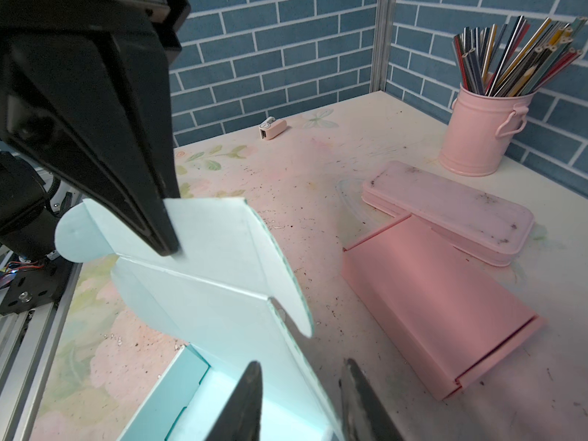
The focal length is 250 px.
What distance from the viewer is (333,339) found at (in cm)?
25.6

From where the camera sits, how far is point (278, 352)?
0.375 ft

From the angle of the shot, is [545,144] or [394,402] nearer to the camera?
[394,402]

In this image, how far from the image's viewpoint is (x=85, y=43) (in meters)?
0.08

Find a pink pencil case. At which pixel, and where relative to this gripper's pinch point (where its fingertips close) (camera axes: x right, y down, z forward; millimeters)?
(445,214), offset (195, -61, 225)

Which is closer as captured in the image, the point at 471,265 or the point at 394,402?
the point at 394,402

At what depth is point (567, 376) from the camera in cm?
21.1

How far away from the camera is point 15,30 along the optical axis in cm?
6.9

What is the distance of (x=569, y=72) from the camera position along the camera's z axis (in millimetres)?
363

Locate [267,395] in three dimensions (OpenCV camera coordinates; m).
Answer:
(-0.018, 0.111, 0.164)

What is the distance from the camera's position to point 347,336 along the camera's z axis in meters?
0.26

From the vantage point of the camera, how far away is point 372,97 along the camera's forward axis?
0.68 m

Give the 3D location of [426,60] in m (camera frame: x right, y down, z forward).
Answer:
(0.309, -0.347, 0.589)

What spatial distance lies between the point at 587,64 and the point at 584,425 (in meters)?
0.42

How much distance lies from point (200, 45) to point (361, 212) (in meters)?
0.51

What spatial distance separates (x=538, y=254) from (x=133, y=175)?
415mm

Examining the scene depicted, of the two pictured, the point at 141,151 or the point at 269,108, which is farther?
the point at 269,108

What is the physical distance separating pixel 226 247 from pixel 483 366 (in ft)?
0.72

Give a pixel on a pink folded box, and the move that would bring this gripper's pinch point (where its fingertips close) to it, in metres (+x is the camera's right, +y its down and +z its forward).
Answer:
[434, 305], offset (0.130, 0.019, 0.134)
